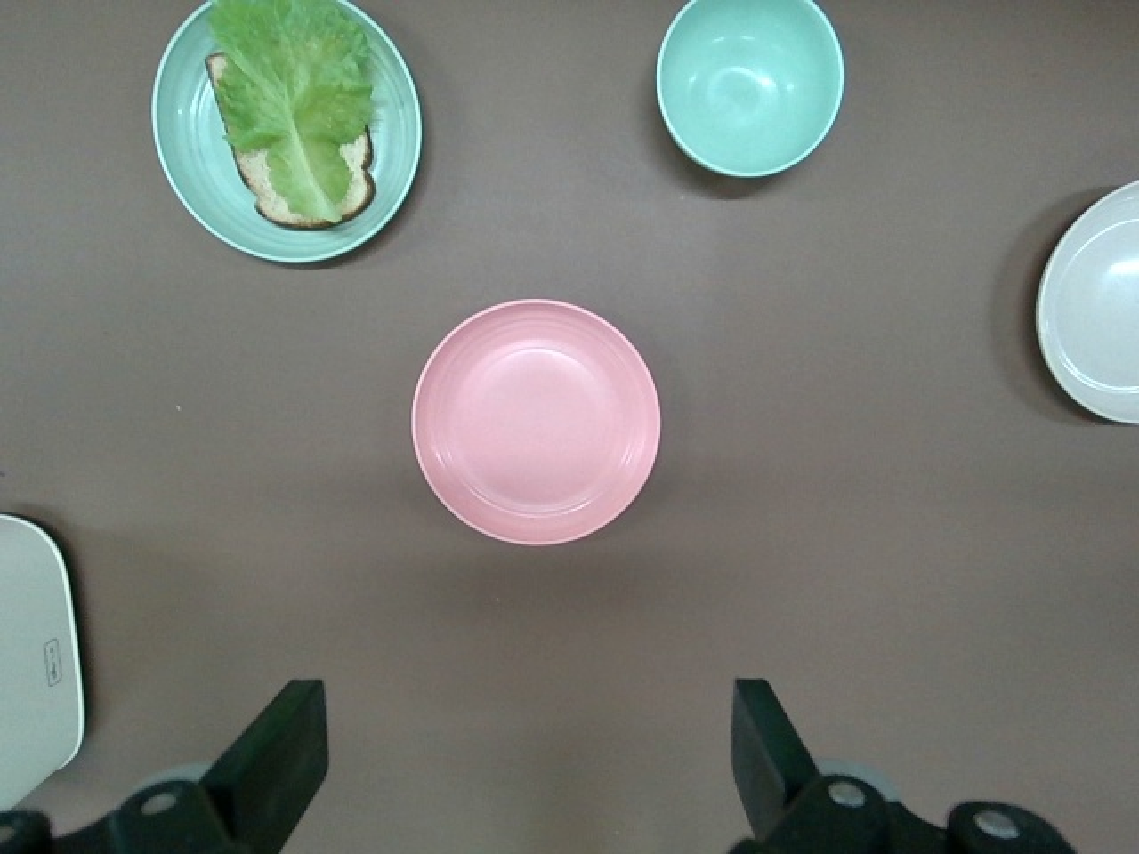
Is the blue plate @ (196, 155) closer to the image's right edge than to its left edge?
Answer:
no
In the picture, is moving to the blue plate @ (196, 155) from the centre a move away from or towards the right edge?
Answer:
away from
